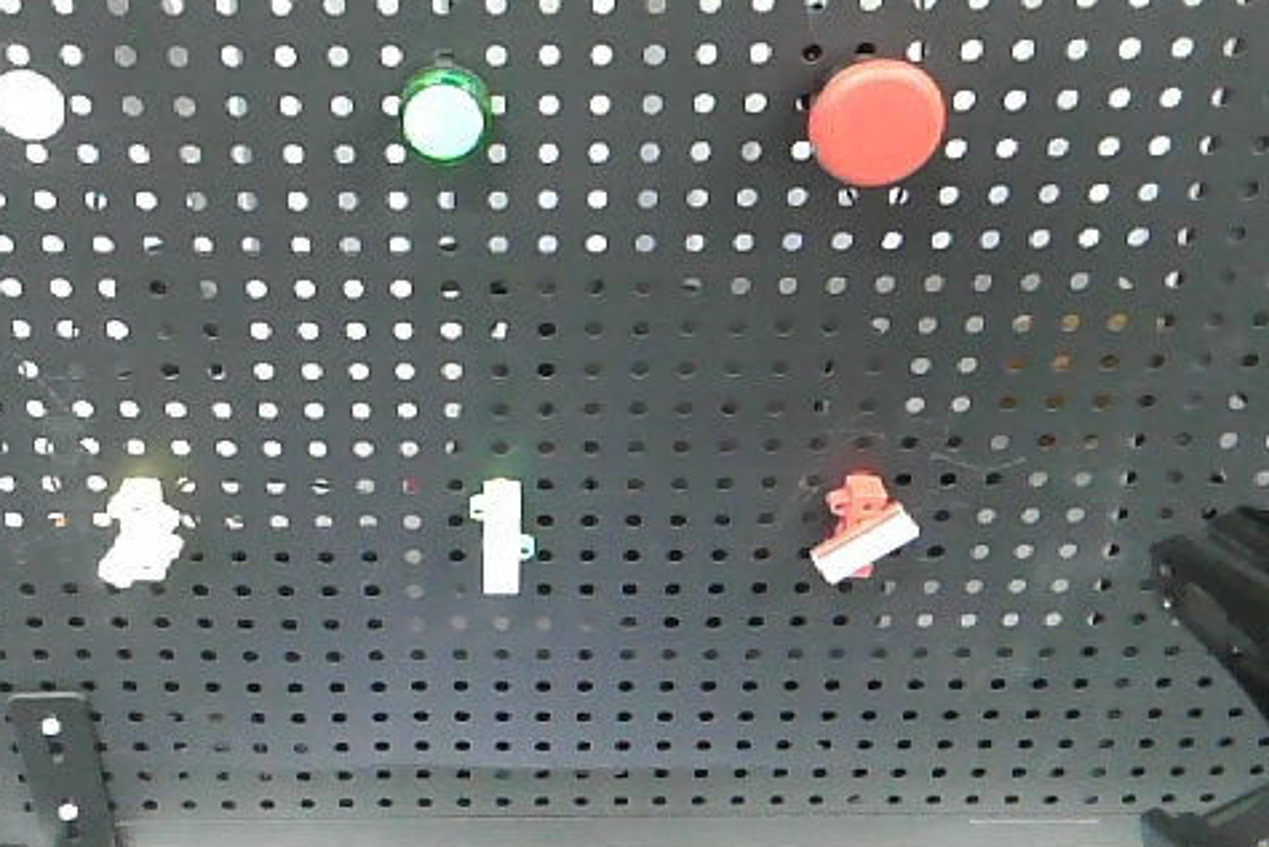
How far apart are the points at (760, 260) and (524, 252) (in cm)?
7.6
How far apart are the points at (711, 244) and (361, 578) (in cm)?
18.0
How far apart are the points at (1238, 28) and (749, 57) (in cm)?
14.7
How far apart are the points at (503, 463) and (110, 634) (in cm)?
17.0
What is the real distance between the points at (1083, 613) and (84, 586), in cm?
37.4
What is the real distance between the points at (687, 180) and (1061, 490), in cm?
18.7
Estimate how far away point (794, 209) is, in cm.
41.6
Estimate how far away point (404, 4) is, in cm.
38.7
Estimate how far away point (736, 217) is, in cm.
41.6
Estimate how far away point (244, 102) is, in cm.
39.8
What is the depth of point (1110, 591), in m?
0.491
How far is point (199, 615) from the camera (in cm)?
49.4
